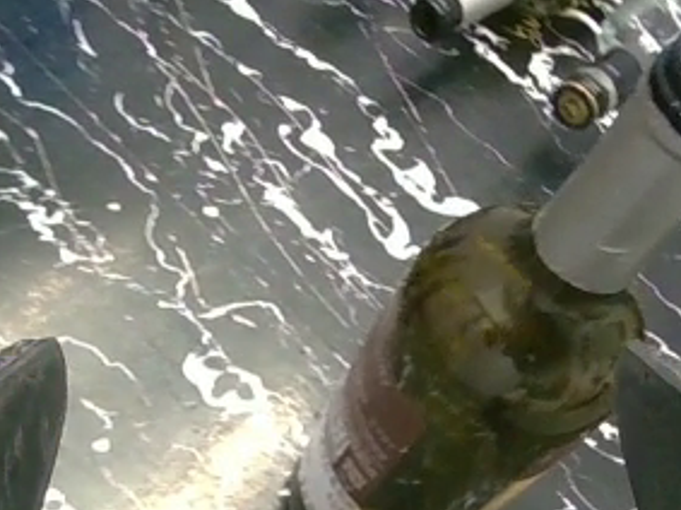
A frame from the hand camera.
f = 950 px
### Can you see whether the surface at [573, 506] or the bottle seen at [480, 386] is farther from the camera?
the surface at [573, 506]

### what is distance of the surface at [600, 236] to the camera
22.3 centimetres

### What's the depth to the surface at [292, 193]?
50.9 centimetres

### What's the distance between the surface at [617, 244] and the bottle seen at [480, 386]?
5.7 centimetres

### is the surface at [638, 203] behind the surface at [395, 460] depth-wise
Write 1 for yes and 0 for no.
0

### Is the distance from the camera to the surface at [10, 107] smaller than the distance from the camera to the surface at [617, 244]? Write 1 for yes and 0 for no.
0

